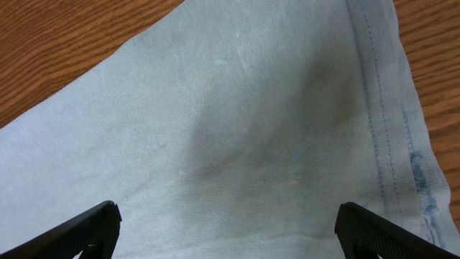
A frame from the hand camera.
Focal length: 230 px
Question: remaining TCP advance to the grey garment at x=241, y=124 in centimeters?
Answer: About 6.2 cm, forward only.

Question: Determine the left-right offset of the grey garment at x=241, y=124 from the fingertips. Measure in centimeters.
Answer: Something like 0.8 cm to the right.

